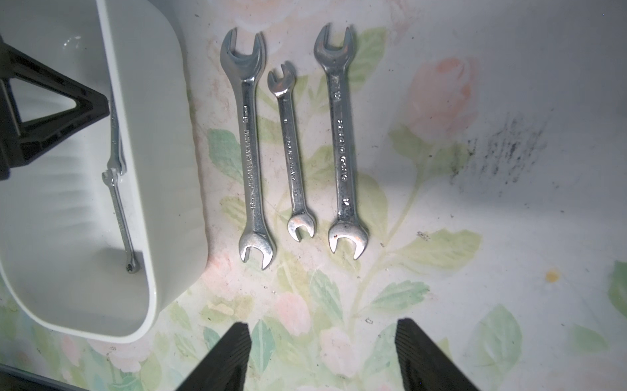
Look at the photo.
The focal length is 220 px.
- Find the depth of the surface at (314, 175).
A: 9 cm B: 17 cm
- B
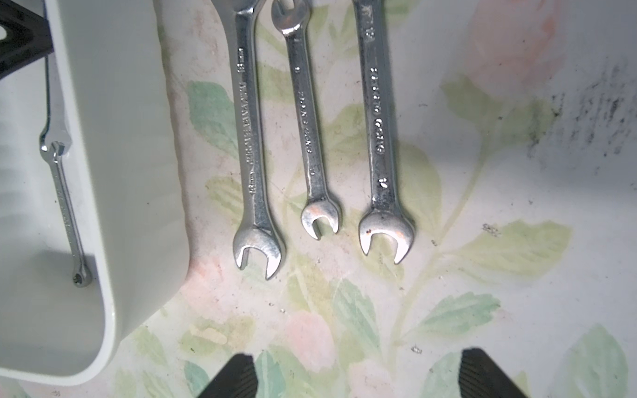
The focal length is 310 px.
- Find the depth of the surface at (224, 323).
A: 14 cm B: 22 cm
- B
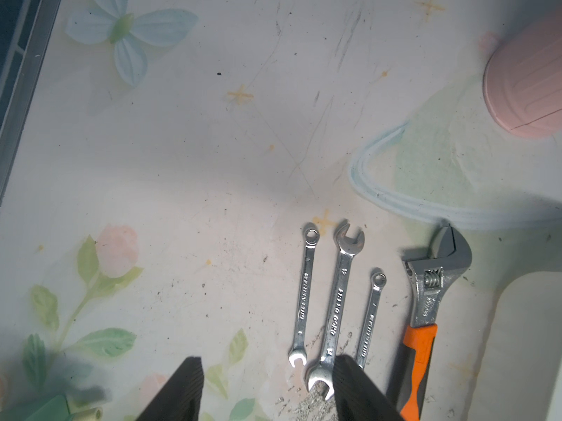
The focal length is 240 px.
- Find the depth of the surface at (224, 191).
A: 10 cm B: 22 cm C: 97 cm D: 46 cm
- B
